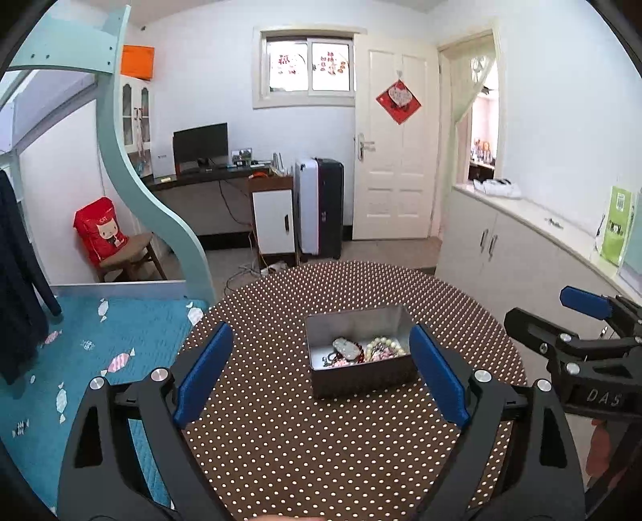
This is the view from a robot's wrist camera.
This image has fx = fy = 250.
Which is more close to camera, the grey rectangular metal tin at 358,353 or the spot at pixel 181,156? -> The grey rectangular metal tin at 358,353
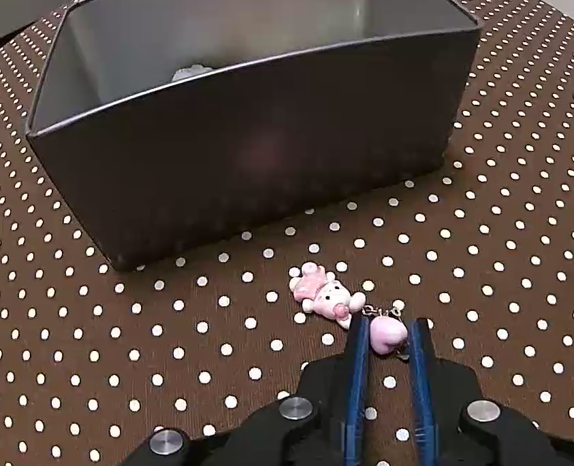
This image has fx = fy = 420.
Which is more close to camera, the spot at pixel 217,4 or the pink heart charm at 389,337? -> The pink heart charm at 389,337
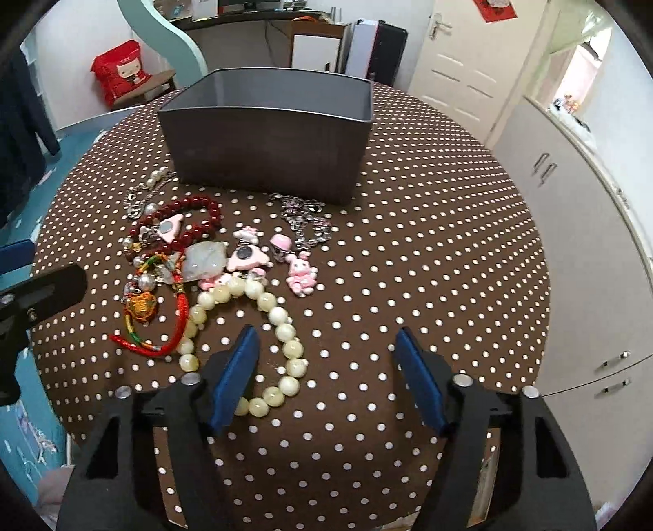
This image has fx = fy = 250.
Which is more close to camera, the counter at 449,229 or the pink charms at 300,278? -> The pink charms
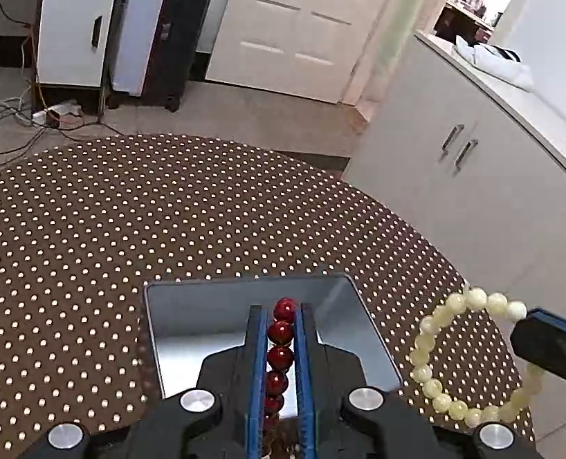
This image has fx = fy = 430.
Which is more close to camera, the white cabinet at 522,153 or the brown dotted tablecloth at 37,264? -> The brown dotted tablecloth
